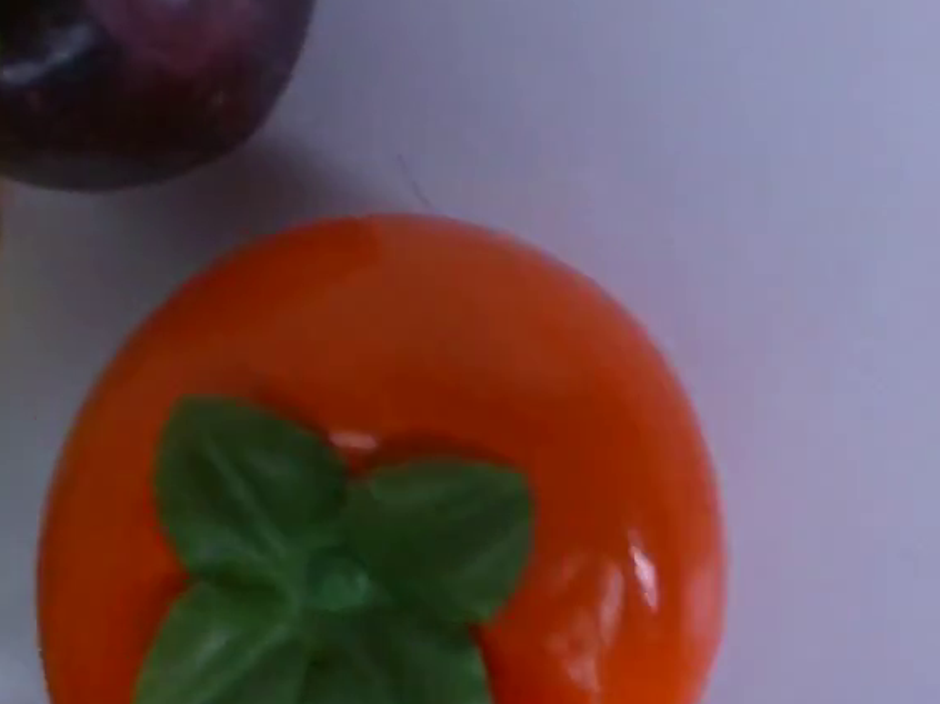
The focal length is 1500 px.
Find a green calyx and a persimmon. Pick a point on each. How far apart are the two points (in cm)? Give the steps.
Green calyx: at (314, 655), depth: about 17.2 cm
Persimmon: at (396, 326), depth: about 17.0 cm
Difference across the image: about 3.8 cm
Depth difference = 17.2 - 17.0 = 0.2 cm
Straight-line distance = sqrt(difference across the image^2 + depth difference^2) = sqrt(3.8^2 + 0.2^2) = 3.8 cm
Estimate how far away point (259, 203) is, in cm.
22.5
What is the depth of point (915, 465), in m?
0.21
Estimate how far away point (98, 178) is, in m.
0.19
